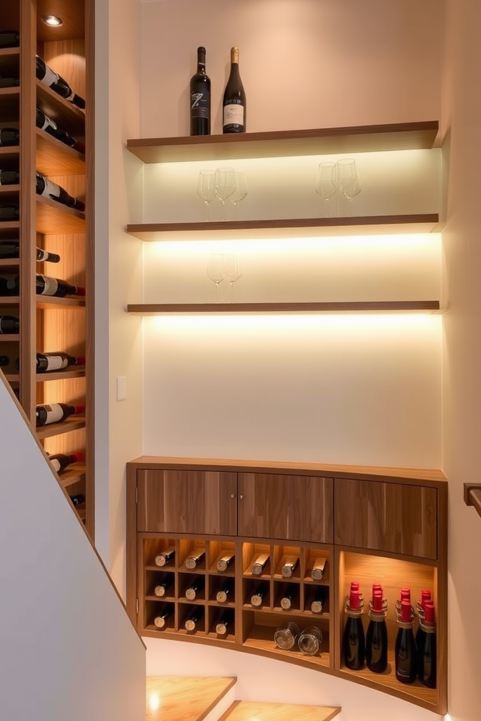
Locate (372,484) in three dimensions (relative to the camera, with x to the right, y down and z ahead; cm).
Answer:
(53, 50, 231)

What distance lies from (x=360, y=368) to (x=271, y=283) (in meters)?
0.55

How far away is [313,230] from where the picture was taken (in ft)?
7.92

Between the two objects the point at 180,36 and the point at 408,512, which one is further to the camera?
the point at 180,36

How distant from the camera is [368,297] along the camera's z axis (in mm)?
2517

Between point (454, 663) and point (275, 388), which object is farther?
point (275, 388)

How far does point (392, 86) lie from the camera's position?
2.50m

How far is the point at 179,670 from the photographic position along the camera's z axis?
255 cm

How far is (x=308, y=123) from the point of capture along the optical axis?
2581mm

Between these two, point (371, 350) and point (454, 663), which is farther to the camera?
point (371, 350)

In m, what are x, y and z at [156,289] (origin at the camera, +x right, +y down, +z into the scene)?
(-0.38, -0.33, 2.77)

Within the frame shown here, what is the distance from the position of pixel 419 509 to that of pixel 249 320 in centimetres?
109

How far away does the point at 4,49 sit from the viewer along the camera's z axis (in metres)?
2.39

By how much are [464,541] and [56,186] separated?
2.03 m

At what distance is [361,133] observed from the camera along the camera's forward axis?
2322mm

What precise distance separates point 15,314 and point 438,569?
2047mm

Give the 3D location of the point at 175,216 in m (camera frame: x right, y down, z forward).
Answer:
(-0.29, -0.66, 2.74)

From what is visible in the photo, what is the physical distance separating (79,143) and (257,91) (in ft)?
2.71

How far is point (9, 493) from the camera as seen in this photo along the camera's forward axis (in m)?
0.86

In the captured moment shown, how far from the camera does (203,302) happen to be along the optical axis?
106 inches

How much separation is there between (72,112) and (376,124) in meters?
1.27
